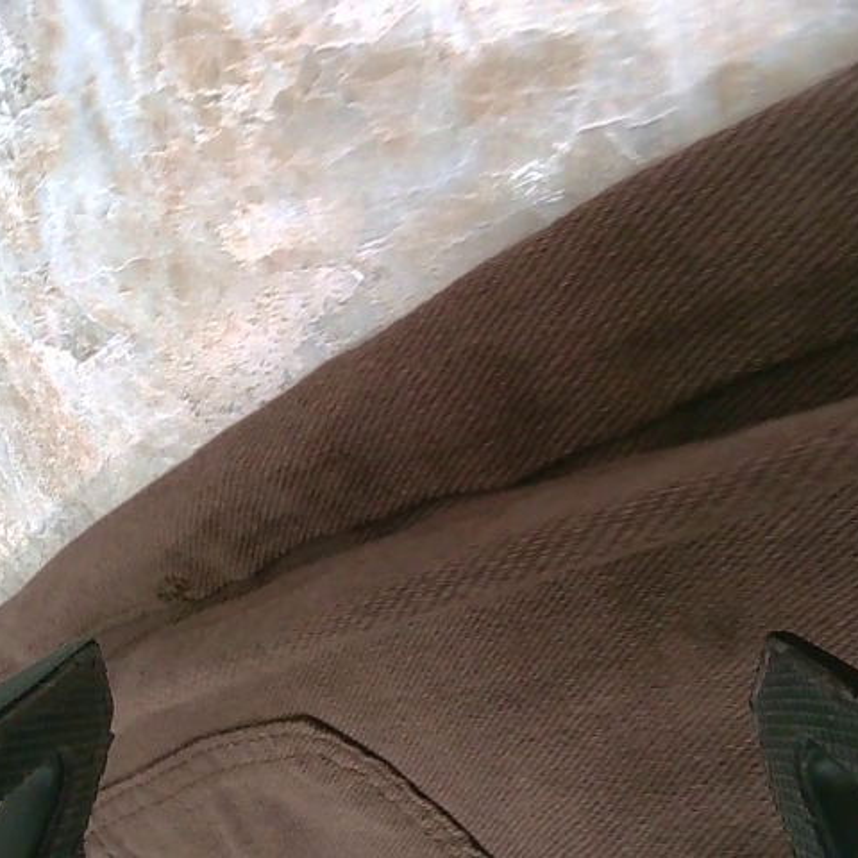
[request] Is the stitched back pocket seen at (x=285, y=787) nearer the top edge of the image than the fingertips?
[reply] No.
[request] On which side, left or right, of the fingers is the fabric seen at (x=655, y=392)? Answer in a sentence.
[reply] To reach the fabric seen at (x=655, y=392), the hand has to go right.
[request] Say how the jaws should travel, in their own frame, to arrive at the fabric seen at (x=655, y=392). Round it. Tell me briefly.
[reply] It's 0.03 m right, 0.04 m up and 0.02 m forward.
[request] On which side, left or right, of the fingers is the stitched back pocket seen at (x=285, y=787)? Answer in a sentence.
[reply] To reach the stitched back pocket seen at (x=285, y=787), the hand has to go left.
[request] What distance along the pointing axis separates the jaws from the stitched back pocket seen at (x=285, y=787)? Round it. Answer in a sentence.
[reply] Looking down the gripper's axis, the fingertips are behind the stitched back pocket seen at (x=285, y=787) by 0.04 m.
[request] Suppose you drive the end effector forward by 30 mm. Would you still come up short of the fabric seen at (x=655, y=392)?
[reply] no
